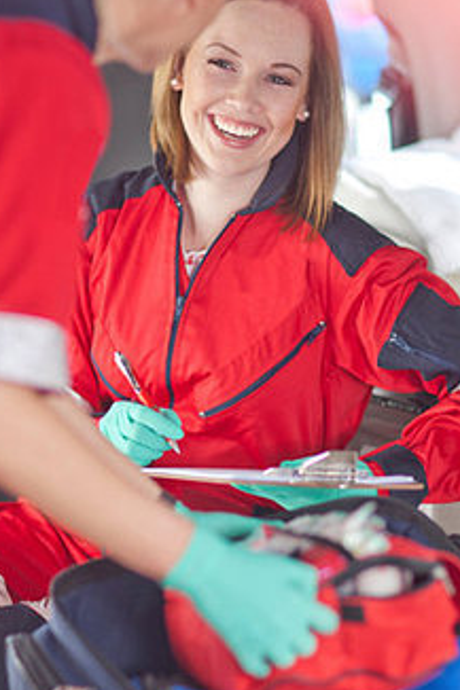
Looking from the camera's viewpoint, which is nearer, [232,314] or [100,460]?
[100,460]

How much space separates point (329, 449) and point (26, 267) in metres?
1.38

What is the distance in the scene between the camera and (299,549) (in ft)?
5.07

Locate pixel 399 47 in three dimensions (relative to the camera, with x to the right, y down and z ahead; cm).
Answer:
(42, -75, 368)

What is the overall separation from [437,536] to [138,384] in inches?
33.4

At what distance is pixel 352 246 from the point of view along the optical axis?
245cm

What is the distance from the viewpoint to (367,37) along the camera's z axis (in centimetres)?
371

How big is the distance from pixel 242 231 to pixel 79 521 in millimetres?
1202

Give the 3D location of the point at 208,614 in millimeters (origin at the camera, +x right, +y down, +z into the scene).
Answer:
(-20, 255, 1375)

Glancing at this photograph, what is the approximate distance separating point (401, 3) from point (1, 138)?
2531mm

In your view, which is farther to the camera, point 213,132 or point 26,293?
point 213,132

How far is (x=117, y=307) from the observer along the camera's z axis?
252 centimetres

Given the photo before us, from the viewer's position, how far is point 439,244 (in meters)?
3.16

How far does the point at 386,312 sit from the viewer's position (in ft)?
7.86

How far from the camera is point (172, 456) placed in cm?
245

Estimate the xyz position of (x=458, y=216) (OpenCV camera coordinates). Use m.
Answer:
(0.50, -0.28, 3.22)

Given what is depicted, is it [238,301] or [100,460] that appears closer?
[100,460]

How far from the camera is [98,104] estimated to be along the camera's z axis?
1.29 metres

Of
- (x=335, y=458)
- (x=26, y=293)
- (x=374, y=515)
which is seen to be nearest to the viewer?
(x=26, y=293)

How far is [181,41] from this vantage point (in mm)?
1419

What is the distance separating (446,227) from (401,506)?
1.49 meters

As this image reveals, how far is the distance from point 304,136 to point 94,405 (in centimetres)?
62

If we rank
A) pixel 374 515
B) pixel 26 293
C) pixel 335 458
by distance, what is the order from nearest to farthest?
pixel 26 293 → pixel 374 515 → pixel 335 458
